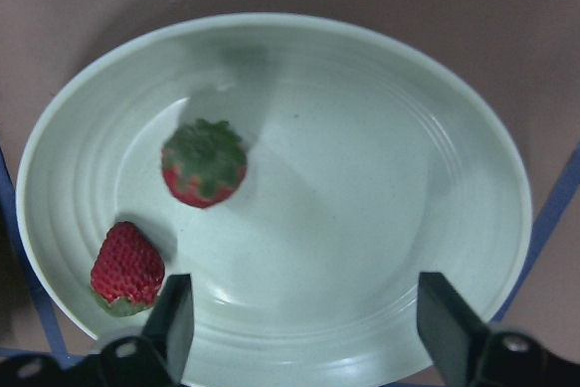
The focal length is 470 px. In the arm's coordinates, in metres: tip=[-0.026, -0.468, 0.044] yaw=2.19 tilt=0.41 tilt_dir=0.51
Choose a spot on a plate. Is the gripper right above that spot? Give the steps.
Plate: at (386, 176)
Where the gripper would land: (305, 210)
Offset right in the picture ≈ 0.031 m
Offset up in the picture ≈ 0.017 m
Picture right, in the arm's axes = (cos(yaw), sin(yaw)) = (cos(2.19), sin(2.19)) = (-0.580, 0.814)
Picture up, in the arm's axes = (-sin(yaw), cos(yaw)) = (-0.814, -0.580)
Move = offset right · picture right + offset up · picture up = 0.031 · (-0.580, 0.814) + 0.017 · (-0.814, -0.580) = (-0.032, 0.015) m
New position = tip + move = (-0.026, -0.468) + (-0.032, 0.015) = (-0.058, -0.453) m
Distance to move = √((-0.032)² + 0.015²) = 0.035 m
Lined up (within 0.02 m)? 0.035 ≥ 0.02, so no
